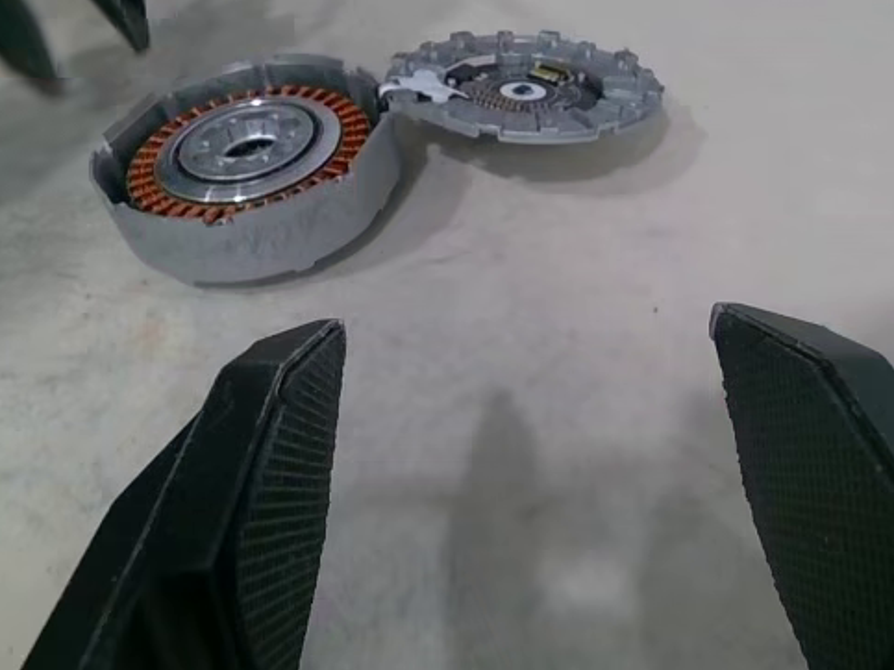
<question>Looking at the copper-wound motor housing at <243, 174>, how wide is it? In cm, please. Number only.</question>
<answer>6.8</answer>
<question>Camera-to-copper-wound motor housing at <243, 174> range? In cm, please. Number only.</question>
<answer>17.1</answer>
